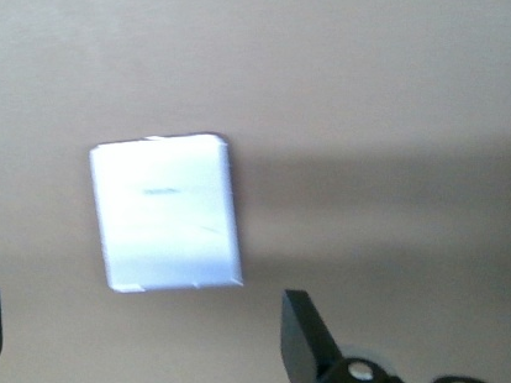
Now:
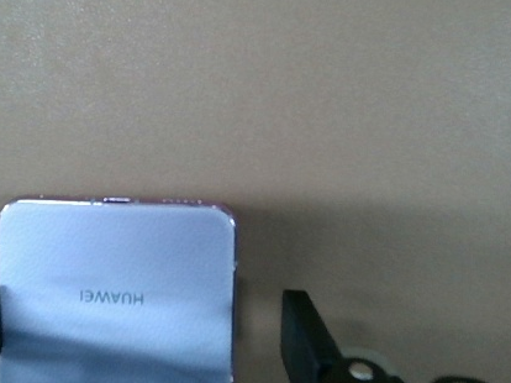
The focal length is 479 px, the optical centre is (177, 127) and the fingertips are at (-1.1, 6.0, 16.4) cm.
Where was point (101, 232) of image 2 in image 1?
[149, 156]
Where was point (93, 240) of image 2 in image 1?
[145, 161]
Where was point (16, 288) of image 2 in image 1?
[106, 193]
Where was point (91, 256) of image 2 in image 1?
[146, 170]
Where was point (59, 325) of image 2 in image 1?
[133, 211]
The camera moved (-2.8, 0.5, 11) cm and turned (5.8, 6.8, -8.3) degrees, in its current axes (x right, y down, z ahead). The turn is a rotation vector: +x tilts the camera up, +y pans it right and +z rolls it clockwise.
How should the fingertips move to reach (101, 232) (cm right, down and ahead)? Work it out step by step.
In image 1: (149, 156)
Lens distortion: small, but the point shifts too little to triangulate reliably
Depth by eye ~ 14.4 cm
Right of the camera = (x - centre x) * depth / focal length = (101 - 177) * 14.4 / 479 = -2.3 cm
Down from the camera = (y - centre y) * depth / focal length = (232 - 127) * 14.4 / 479 = 3.2 cm
From the fingertips = (right, down, depth) - fingertips = (-2.3, 3.2, 14.4) - (-1.1, 6.0, 16.4) = (-1.2, -2.8, -2.0) cm
If I closed now, would that point be between the fingertips? no
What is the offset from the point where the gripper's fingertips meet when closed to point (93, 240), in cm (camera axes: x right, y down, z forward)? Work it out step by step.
In image 1: (145, 161)
Lens distortion: small
With the camera's turn undone = (145, 161) rotated by (-5.8, -6.8, 8.3) degrees = (78, 202)
Parallax in y = 202 - 240 = -38 px
Pixels from centre = 202 - 127 = 75 px
Depth = (focal length * move down - pixels from centre * move ahead) / parallax = (479 * 0.5 - 75 * 11) / (-38) = (239.5 - 825) / (-38) = -585.5 / (-38) = 15.4 cm
Right of the camera = (x - centre x) * depth / focal length = (93 - 177) * 15.4 / 479 = -2.7 cm
Down from the camera = (y - centre y) * depth / focal length = (240 - 127) * 15.4 / 479 = 3.6 cm
From the fingertips = (right, down, depth) - fingertips = (-2.7, 3.6, 15.4) - (-1.1, 6.0, 16.4) = (-1.6, -2.4, -1.0) cm
If I closed now, would that point be between the fingertips? no
